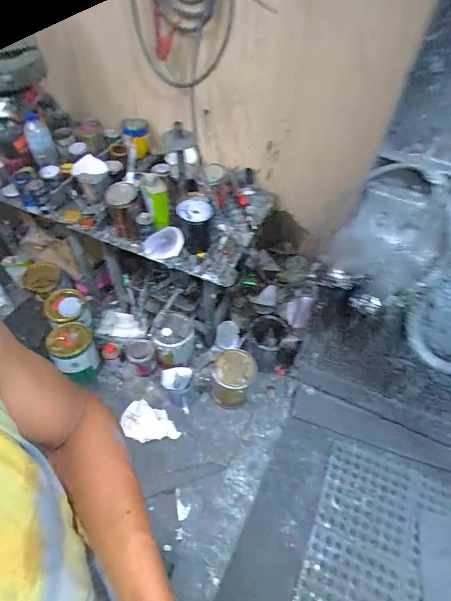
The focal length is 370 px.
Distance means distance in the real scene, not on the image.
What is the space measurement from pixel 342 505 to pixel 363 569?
0.583 ft

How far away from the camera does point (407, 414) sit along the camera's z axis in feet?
4.340

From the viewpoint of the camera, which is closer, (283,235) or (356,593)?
(356,593)

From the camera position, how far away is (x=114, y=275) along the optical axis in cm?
153.8

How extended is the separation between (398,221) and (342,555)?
105.2 centimetres

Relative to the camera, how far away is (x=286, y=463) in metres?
1.360

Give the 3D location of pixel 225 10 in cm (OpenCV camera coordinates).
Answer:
(-0.1, -70.2, 89.6)

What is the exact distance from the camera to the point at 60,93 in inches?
52.90

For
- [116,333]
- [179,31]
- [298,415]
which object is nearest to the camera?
[179,31]

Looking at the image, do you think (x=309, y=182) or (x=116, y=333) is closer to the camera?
(x=309, y=182)

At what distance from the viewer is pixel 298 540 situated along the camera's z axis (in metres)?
1.198

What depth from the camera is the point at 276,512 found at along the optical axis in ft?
4.120

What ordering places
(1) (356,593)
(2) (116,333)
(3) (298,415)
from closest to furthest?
1. (1) (356,593)
2. (3) (298,415)
3. (2) (116,333)

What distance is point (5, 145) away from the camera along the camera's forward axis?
4.258 ft

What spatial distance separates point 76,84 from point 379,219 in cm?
112.2

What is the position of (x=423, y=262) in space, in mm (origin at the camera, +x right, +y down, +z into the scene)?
(437, -85, 817)

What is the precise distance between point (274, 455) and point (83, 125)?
4.671 ft

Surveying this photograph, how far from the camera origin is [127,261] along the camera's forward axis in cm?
154.8

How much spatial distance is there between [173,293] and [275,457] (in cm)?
73.3

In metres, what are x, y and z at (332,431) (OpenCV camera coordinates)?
(0.405, 0.499, 1.408)

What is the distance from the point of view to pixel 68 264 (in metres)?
1.549

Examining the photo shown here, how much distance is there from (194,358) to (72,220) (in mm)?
735

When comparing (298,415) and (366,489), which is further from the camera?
(298,415)
